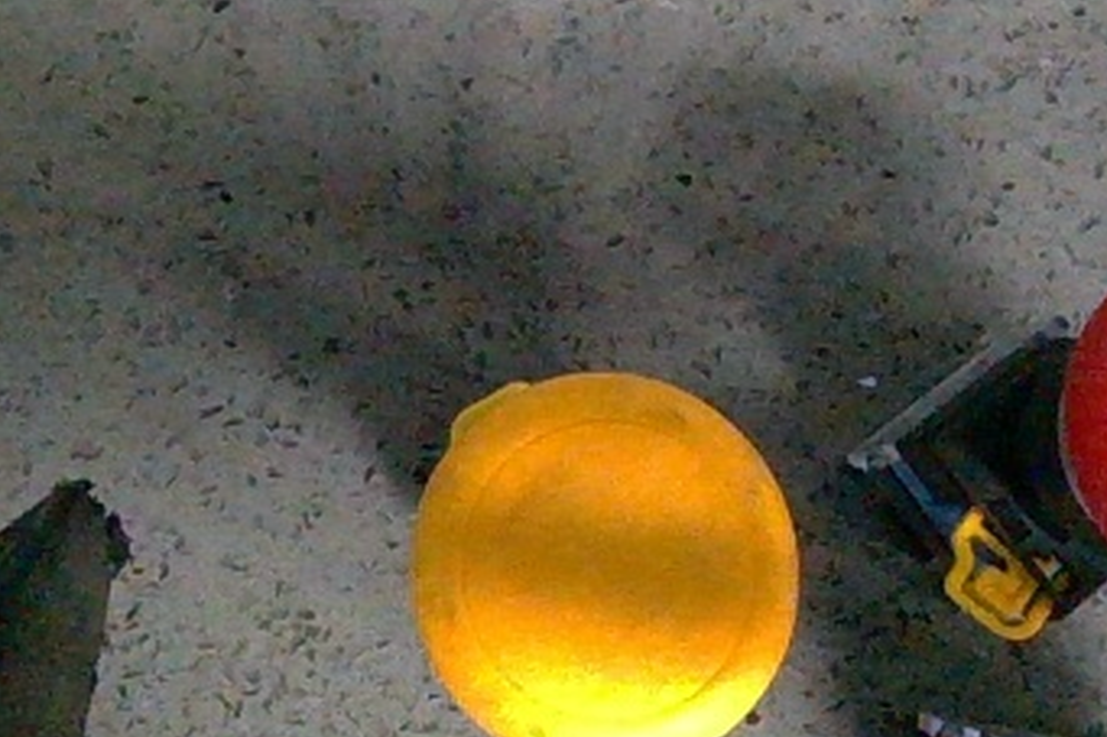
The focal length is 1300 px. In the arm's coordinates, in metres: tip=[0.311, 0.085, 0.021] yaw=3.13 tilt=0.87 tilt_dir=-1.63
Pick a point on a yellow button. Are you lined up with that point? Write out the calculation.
Yellow button: pixel (605, 543)
Going straight down, the gripper lands at: (579, 572)
Error right in the image: about 0.002 m
Error up in the image: about 0.003 m
Image right, in the arm's axes = (cos(yaw), sin(yaw)) = (cos(3.13), sin(3.13)) = (-1.000, 0.012)
Image up, in the arm's axes = (-sin(yaw), cos(yaw)) = (-0.012, -1.000)
Move = error right * image right + error up * image up = 0.002 * (-1.000, 0.012) + 0.003 * (-0.012, -1.000) = (-0.002, -0.003) m
Target = tip + move = (0.311, 0.085) + (-0.002, -0.003) = (0.309, 0.082) m
Distance to move = sqrt((-0.002)^2 + (-0.003)^2) = 0.004 m
Lined up (within 0.02 m)? 0.004 < 0.02, so yes
